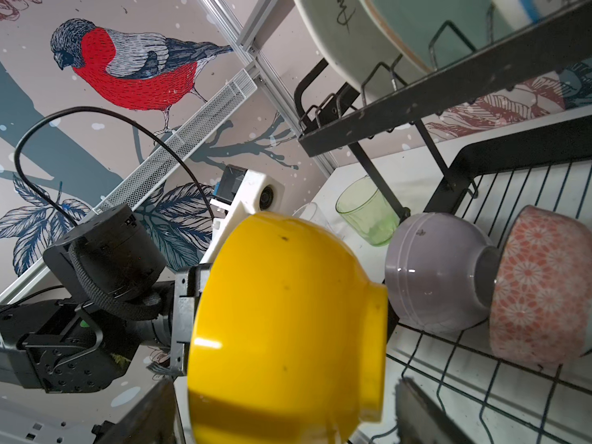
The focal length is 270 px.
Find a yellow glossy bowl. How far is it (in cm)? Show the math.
Pixel: (287, 358)
Opposite edges: (191, 339), (385, 350)
Size in pixels = sqrt((385 - 191)^2 + (350 - 339)^2) = 194 px
Real size: about 6.4 cm
Depth = focal length * real size / size in pixels = 270 * 6.4 / 194 = 8.9 cm
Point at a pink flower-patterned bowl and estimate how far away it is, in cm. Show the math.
Pixel: (563, 284)
Opposite edges: (543, 363), (581, 223)
Size in pixels = sqrt((581 - 543)^2 + (363 - 223)^2) = 145 px
Real size: about 9.1 cm
Depth = focal length * real size / size in pixels = 270 * 9.1 / 145 = 16.9 cm
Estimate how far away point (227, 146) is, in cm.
74.3
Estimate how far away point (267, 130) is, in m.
0.795
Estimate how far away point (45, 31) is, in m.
0.552
